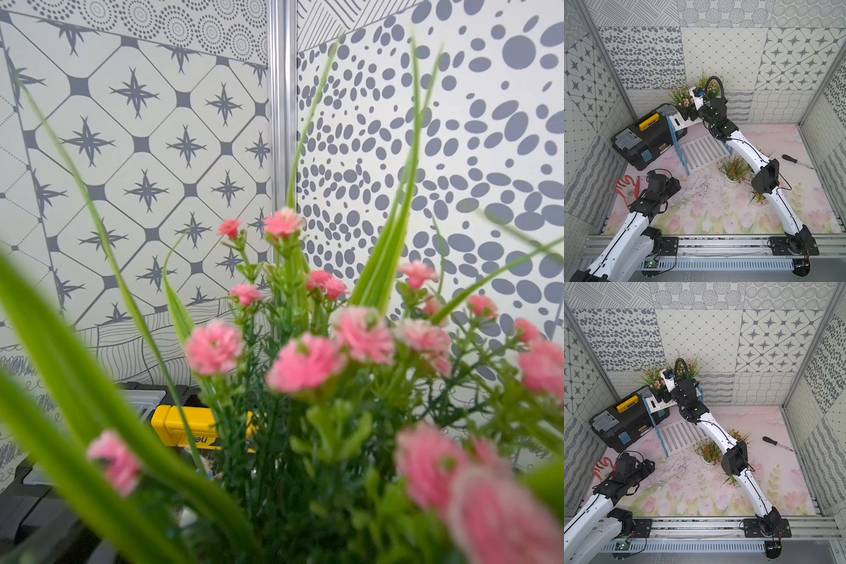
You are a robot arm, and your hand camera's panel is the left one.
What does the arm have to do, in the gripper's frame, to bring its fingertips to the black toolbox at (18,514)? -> Estimate: 258 millimetres left, 219 millimetres down and 100 millimetres forward.
